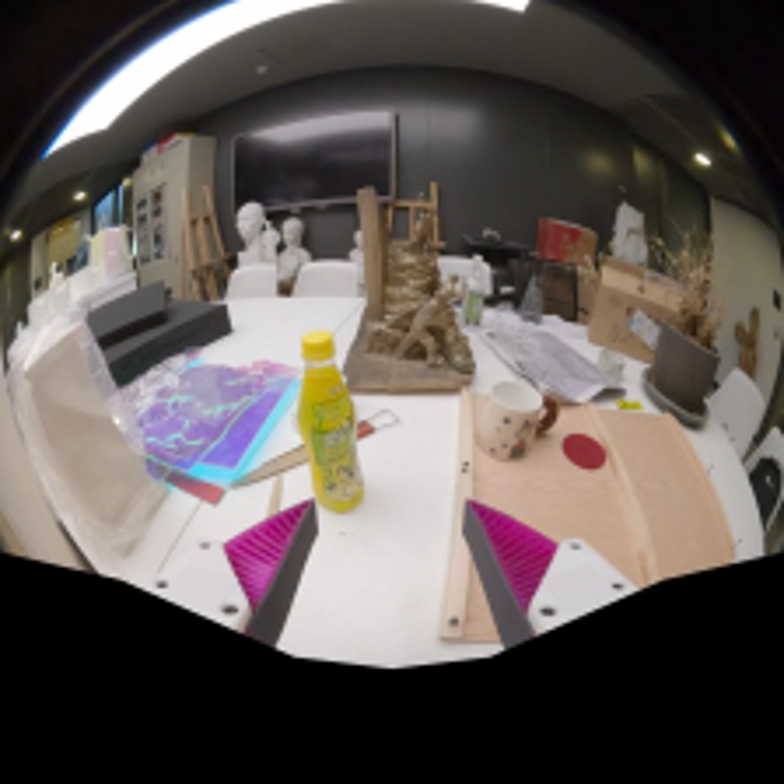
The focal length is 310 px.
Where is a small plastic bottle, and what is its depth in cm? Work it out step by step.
Position in the image: (327, 421)
Edge pixels: (299, 425), (354, 418)
Apparent size = sqrt((354 - 299)^2 + (425 - 418)^2) = 55 px
Real size ≈ 5.7 cm
Depth = focal length * real size / apparent size = 310 * 5.7 / 55 = 32.1 cm
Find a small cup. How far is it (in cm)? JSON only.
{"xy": [512, 418], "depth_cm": 40.4}
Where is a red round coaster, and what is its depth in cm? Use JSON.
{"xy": [586, 453], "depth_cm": 44.3}
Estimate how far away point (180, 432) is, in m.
0.421
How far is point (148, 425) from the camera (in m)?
0.427
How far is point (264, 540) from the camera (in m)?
0.109
